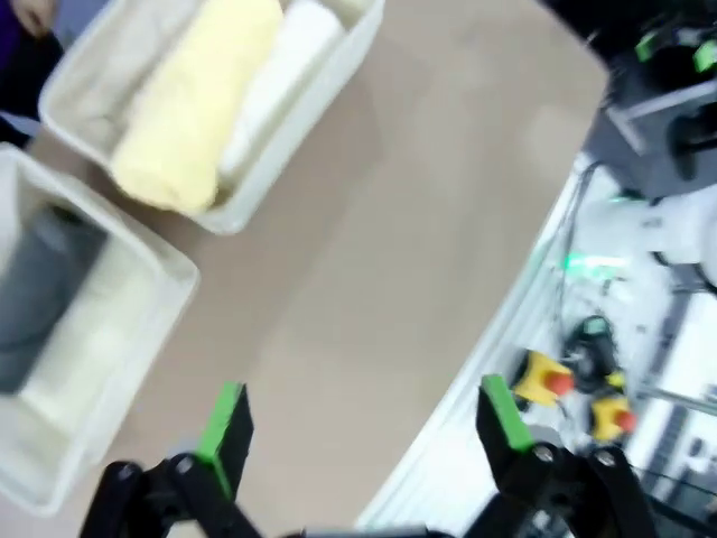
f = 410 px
1. Quick sanity check: the spot at pixel (202, 333) more than 180 mm out from the camera? (yes/no)
yes
2. Give the depth of the spot at pixel (255, 499) relative to the camera. [millimeters] Number only.
421
3. Which sits further from the lens, the spot at pixel (506, 358) or the spot at pixel (202, 383)?
spot at pixel (506, 358)
4. Can you estimate how far the spot at pixel (255, 499) is from the spot at pixel (506, 358) (millimeters)? Number only.
465
5. Depth reading at the spot at pixel (169, 354) (millimeters)? Number only.
398
